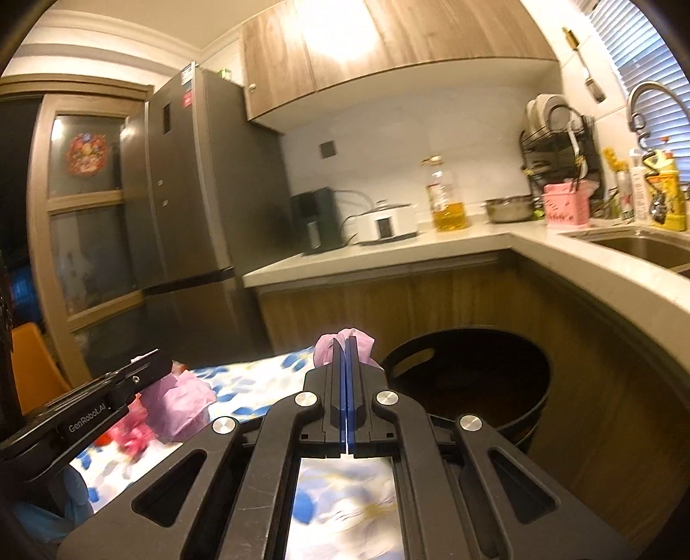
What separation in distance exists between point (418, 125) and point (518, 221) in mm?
686

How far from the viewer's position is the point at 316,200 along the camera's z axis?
120.3 cm

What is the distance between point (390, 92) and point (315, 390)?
1.386 m

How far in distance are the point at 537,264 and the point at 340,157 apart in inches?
44.35

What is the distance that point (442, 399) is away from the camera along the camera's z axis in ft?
1.274

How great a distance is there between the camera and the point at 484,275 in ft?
2.488

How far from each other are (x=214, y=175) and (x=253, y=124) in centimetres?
45.3

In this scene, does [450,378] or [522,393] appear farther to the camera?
[450,378]

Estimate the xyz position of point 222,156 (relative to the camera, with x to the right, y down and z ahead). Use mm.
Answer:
(-492, -513, 922)

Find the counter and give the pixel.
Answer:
(561, 246)

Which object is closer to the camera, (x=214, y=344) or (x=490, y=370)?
(x=490, y=370)

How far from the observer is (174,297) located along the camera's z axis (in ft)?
3.357

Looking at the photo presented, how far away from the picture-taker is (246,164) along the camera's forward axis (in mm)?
1073

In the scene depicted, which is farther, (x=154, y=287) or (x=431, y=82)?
(x=154, y=287)

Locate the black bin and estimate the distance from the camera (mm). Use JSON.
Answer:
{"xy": [470, 379], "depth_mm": 374}

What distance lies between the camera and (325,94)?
0.976m

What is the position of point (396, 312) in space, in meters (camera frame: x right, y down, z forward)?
(0.175, 0.104, 0.877)

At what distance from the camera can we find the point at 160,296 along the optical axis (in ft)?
3.487

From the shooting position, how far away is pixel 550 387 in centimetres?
19.1
